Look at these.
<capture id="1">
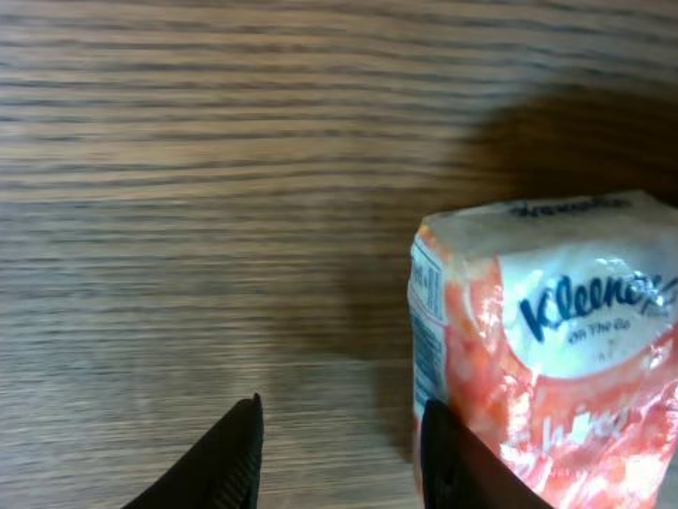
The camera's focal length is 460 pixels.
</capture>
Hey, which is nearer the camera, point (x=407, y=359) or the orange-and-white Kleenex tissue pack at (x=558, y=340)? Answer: the orange-and-white Kleenex tissue pack at (x=558, y=340)
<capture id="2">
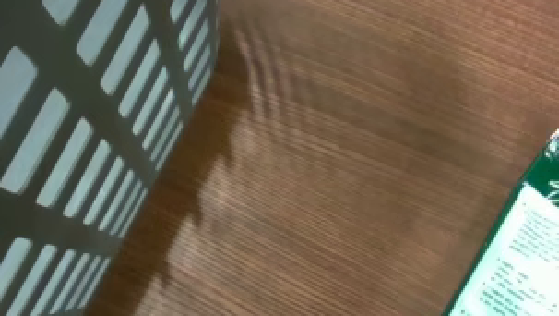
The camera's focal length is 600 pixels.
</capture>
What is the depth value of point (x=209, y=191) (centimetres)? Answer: 33.6 cm
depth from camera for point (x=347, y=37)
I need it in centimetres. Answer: 35.8 cm
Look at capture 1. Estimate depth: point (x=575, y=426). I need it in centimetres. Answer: 8.6 cm
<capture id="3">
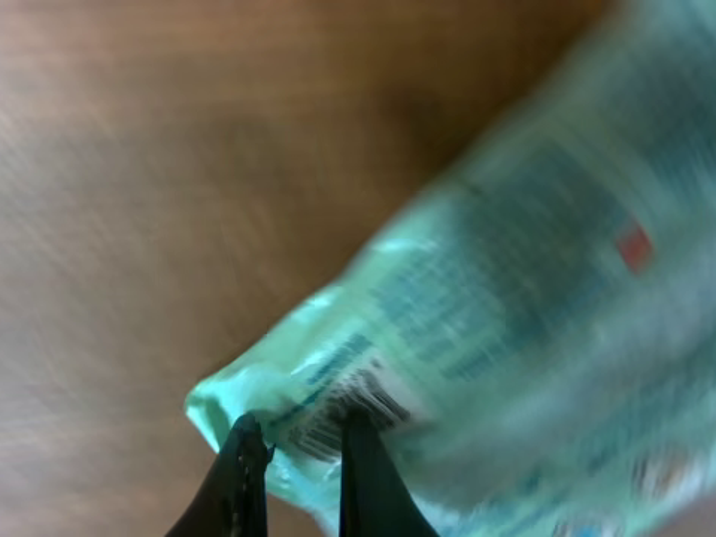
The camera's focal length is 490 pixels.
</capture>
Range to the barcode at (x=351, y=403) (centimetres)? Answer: 10.4 cm
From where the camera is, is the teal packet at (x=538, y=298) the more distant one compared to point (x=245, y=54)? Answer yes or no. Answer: yes
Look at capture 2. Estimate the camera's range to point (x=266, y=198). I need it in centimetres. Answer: 33.4 cm
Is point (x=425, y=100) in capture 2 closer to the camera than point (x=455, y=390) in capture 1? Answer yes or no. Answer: no
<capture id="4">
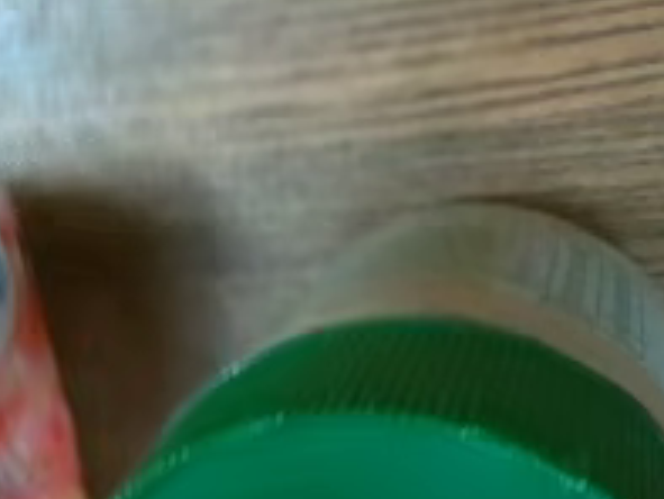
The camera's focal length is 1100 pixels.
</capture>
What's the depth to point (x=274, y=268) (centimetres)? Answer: 18.1 cm
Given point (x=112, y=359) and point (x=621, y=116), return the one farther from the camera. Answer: point (x=112, y=359)
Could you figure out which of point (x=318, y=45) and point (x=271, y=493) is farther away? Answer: point (x=318, y=45)
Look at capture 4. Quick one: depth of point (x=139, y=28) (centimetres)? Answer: 17.7 cm
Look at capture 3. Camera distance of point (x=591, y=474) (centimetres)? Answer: 13.0 cm
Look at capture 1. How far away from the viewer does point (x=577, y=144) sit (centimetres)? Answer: 9.6 cm
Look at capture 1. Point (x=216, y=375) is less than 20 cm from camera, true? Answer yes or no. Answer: yes
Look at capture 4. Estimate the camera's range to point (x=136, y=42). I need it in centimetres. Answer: 17.7 cm
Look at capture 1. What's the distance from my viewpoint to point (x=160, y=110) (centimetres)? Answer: 7.9 cm
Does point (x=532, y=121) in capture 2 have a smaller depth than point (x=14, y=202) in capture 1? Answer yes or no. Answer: no
